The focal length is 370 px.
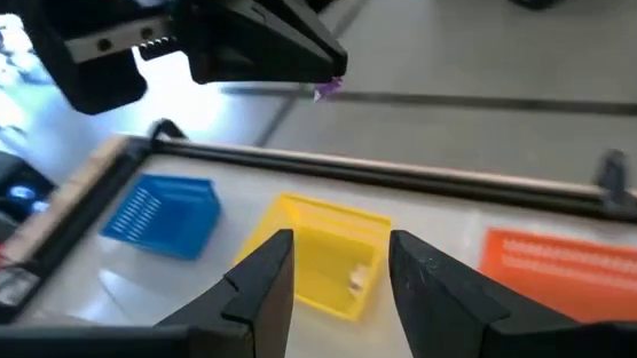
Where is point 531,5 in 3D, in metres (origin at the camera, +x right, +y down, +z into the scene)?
(1.185, -0.969, 2.095)

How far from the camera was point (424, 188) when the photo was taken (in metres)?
0.46

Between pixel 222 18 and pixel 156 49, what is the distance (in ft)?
0.13

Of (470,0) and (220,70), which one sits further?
(470,0)

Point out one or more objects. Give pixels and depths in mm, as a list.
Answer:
- purple trinket (327, 89): 183 mm
- yellow basket (320, 256): 447 mm
- white trinket (354, 278): 405 mm

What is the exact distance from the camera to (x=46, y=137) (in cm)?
287.7

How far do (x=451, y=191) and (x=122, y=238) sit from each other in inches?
17.21

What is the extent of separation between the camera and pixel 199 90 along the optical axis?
2.68 metres

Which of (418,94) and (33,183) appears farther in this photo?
(33,183)

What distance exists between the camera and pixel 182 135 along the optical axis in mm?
755

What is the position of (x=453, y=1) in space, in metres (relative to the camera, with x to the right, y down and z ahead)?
(0.849, -1.119, 2.375)

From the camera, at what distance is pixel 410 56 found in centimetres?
214.5

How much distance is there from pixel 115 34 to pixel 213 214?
0.39 metres

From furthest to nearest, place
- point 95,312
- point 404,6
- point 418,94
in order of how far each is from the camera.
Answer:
point 404,6 > point 418,94 > point 95,312

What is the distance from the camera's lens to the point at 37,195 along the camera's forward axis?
209.8 centimetres

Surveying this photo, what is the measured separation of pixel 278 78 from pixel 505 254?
0.951 ft

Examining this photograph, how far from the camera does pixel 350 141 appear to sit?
1832 mm

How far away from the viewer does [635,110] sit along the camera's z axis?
4.715ft
